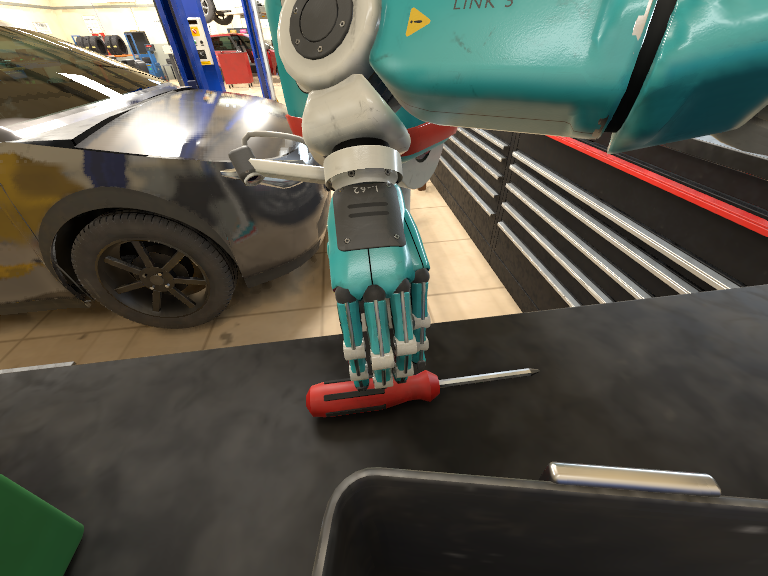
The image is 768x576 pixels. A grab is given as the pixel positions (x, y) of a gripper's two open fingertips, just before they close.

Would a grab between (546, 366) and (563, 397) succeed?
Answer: No

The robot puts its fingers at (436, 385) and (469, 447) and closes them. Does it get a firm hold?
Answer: No

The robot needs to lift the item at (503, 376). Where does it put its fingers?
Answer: [[481, 371], [494, 400]]

